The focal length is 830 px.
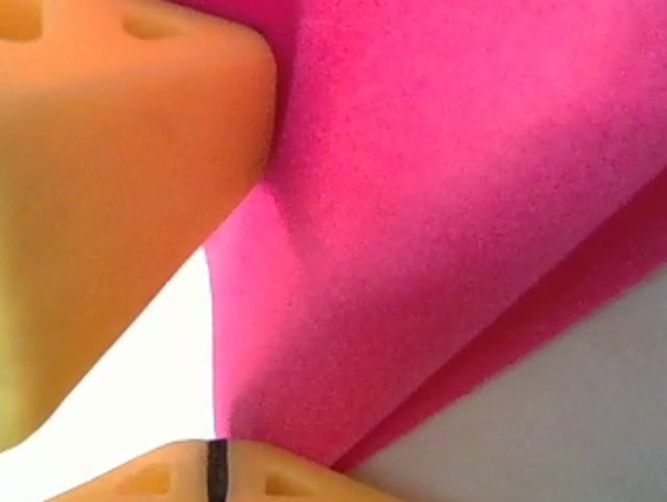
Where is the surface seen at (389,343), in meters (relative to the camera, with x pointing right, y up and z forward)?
(0.005, -0.008, 0.078)

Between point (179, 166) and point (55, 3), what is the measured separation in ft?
0.053

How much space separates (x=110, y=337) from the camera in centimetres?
6.8

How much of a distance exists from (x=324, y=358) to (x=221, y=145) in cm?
2.5

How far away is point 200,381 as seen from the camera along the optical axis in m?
0.104

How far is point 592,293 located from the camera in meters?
0.066

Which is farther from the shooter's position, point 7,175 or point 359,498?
point 359,498

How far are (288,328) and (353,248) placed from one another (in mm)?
13

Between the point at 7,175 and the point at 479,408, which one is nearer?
the point at 7,175

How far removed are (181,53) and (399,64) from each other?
0.72 inches

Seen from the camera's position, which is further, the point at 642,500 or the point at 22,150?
the point at 642,500

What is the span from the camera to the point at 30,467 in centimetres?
14.2

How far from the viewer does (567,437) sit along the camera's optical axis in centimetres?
7.2

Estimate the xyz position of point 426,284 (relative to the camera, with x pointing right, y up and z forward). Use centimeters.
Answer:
(0.8, -0.3, 7.3)

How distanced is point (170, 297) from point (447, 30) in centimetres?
5.3

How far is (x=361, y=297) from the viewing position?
0.255ft

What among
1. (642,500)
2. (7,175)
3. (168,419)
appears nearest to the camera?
(7,175)

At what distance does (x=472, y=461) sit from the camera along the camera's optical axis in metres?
0.079

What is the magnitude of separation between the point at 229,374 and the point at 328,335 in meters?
0.017

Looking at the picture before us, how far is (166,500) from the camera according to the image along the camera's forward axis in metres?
0.076

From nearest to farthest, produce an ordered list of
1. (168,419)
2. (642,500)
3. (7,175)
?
1. (7,175)
2. (642,500)
3. (168,419)

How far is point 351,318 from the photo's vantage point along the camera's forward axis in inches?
3.12

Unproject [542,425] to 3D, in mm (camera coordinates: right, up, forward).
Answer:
(17, -14, 73)
